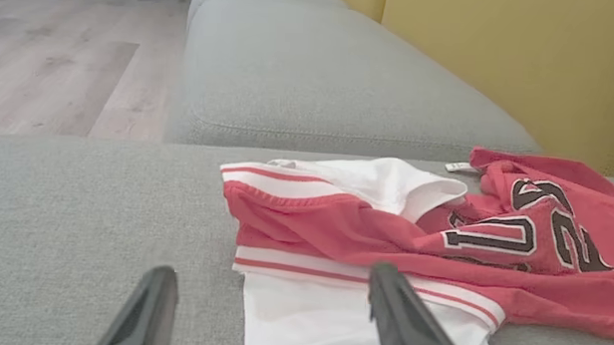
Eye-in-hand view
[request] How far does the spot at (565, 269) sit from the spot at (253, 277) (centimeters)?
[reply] 19.1 centimeters
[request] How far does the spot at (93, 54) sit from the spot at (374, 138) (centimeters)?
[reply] 174.6 centimeters
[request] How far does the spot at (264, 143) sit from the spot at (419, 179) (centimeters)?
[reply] 34.1 centimeters
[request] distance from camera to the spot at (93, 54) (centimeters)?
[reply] 204.8 centimeters
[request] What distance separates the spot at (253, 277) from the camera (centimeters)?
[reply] 28.7 centimeters
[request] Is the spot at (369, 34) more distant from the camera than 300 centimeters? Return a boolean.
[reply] False
